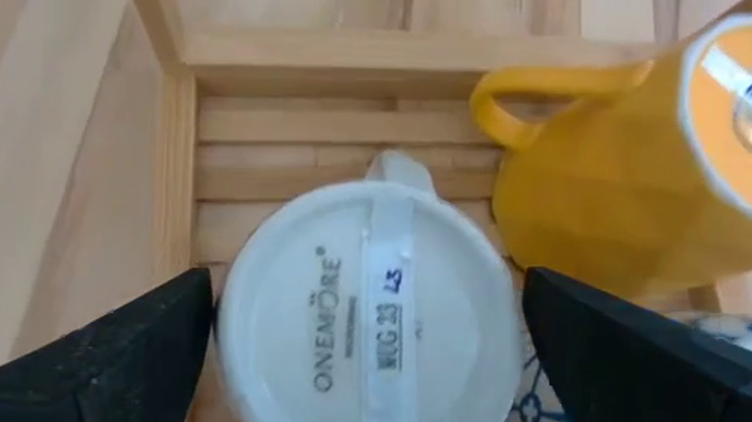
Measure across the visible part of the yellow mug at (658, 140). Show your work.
Physical size ≈ 7.7 cm
Edge pixels: (640, 62), (692, 286)
Size in pixels = √((692 - 640)² + (286 - 62)²) = 230 px
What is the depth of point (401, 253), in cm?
10.1
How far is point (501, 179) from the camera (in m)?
0.224
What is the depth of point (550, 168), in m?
0.189
